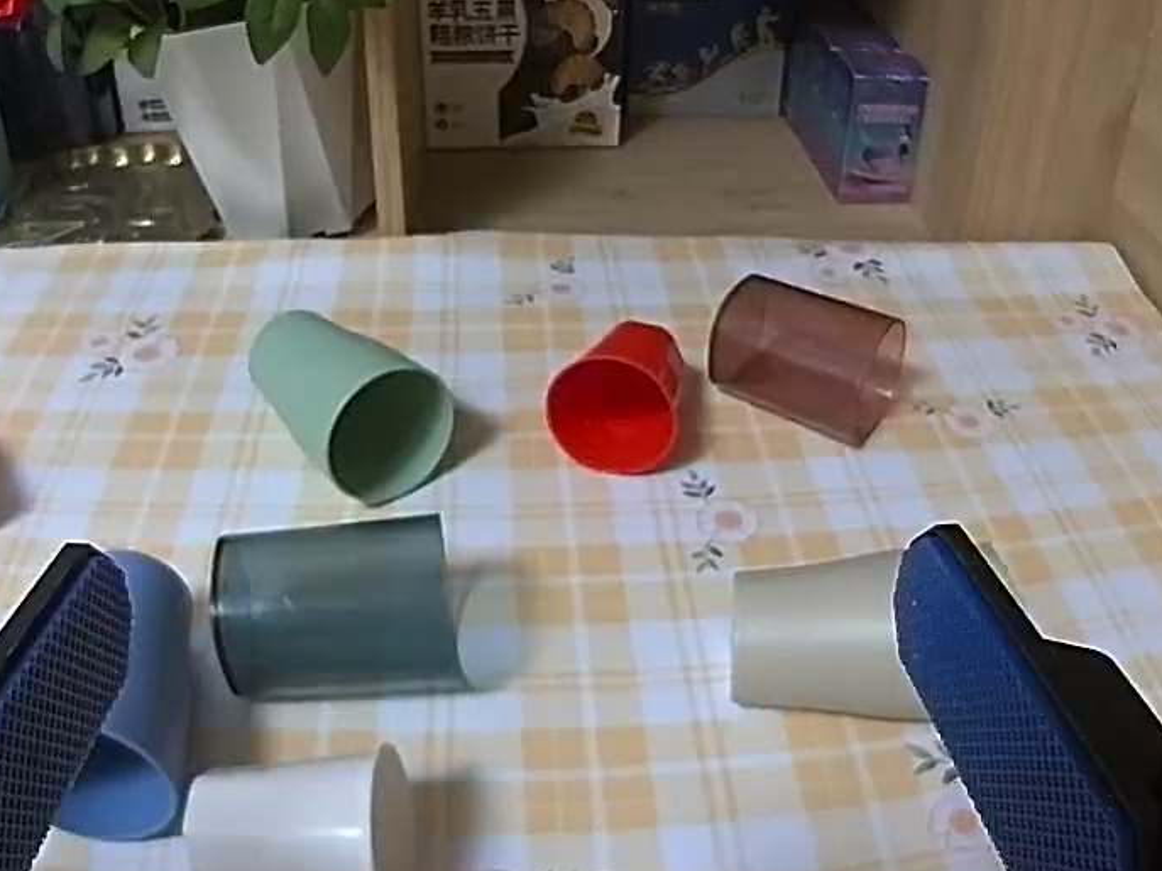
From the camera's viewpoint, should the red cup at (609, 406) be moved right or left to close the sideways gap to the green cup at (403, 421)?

left

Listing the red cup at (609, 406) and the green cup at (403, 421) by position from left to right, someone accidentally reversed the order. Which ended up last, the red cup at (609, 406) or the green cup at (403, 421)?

the green cup

